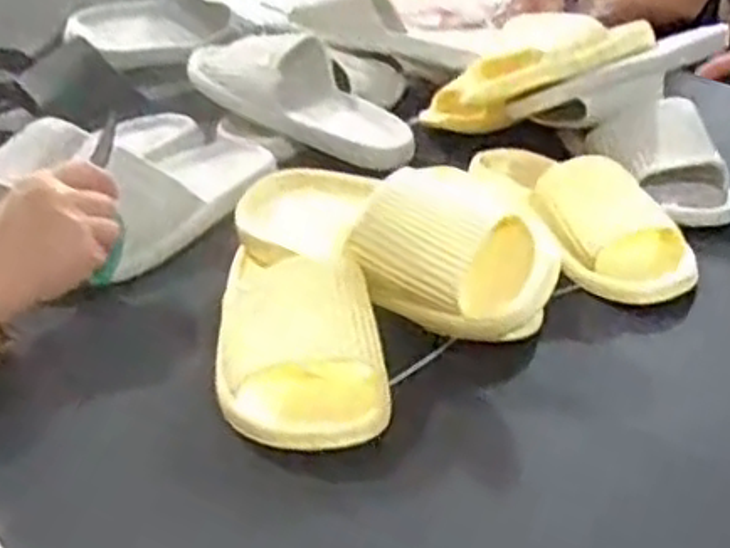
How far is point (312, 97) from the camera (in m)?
0.94
